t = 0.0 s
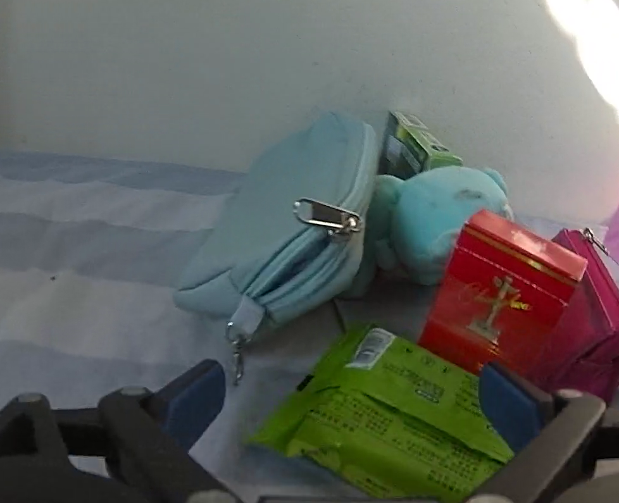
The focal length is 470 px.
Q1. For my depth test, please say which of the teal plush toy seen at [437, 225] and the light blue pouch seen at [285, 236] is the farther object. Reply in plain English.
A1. The teal plush toy lies farther out.

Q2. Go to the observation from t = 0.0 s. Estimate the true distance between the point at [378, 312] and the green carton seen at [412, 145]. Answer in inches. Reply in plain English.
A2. I get 5.5 inches.

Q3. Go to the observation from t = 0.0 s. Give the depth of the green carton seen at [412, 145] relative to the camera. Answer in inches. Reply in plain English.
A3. About 13.4 inches from the camera.

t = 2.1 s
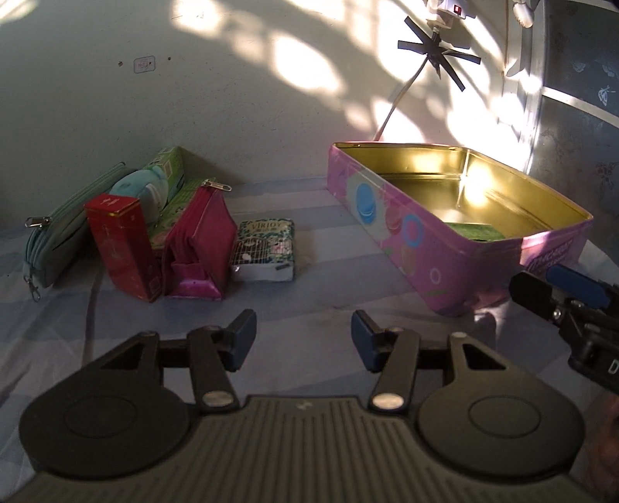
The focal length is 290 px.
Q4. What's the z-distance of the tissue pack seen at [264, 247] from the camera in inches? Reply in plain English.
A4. The tissue pack seen at [264, 247] sits about 10.1 inches away.

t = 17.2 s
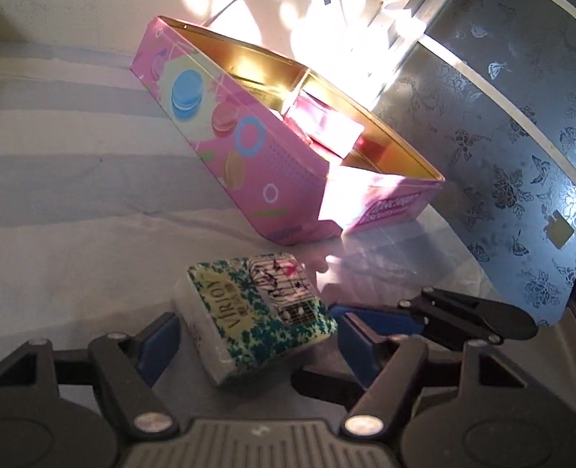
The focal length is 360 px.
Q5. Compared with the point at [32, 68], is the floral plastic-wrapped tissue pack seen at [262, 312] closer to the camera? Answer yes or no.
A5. yes

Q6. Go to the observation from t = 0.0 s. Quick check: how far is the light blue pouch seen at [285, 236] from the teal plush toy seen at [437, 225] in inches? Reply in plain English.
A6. Straight line: 3.5 inches.

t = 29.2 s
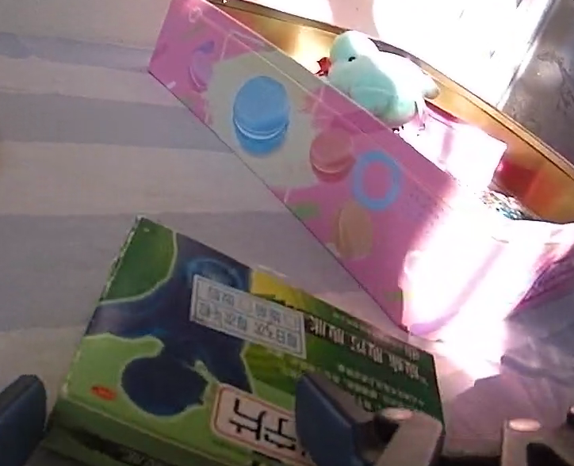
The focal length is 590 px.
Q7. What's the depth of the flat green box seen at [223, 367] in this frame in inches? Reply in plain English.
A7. I'd estimate 6.3 inches.

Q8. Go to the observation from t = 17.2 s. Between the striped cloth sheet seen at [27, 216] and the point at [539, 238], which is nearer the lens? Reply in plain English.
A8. It's the striped cloth sheet seen at [27, 216].

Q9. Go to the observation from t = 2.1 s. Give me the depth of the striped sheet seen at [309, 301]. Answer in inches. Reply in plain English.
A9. Depth: 9.1 inches.

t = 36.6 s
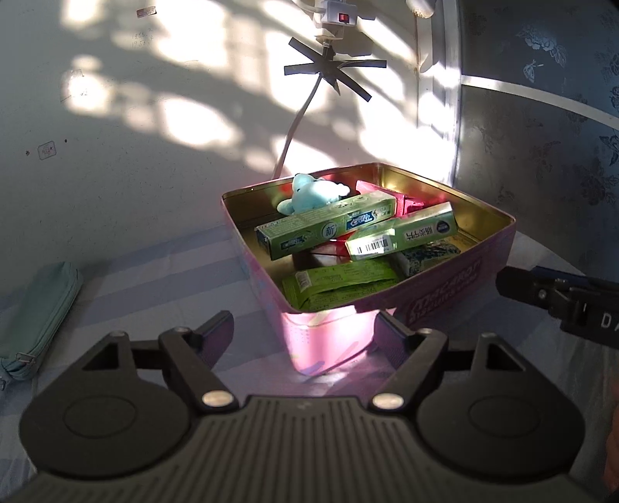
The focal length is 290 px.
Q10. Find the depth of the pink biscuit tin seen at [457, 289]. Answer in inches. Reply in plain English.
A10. 10.2 inches from the camera.

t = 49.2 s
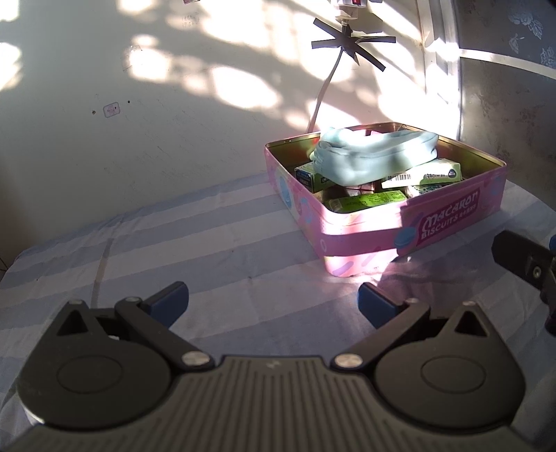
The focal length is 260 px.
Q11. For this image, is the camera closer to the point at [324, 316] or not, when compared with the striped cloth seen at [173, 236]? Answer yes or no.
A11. yes

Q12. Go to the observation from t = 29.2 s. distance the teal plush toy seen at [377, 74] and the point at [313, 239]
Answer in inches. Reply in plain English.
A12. About 6.2 inches, straight-line.

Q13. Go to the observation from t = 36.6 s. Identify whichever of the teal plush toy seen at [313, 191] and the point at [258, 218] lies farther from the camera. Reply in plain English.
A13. The point at [258, 218], it's more distant.

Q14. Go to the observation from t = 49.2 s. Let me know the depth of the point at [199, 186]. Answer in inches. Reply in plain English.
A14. 20.9 inches, roughly.

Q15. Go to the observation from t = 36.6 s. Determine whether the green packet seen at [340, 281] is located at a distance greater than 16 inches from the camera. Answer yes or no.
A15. no

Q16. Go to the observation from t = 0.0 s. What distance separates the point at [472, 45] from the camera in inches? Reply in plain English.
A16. The point at [472, 45] sits about 14.7 inches away.

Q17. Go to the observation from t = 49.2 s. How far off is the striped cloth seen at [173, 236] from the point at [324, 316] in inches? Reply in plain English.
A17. Straight line: 10.1 inches.

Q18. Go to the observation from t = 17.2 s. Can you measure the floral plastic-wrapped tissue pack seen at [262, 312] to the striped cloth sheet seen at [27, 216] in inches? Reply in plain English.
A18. About 5.2 inches, straight-line.

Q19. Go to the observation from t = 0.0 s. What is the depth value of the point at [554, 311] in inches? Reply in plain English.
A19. About 7.3 inches.

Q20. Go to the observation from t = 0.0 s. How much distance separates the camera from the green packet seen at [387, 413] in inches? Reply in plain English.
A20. It's 7.0 inches away.

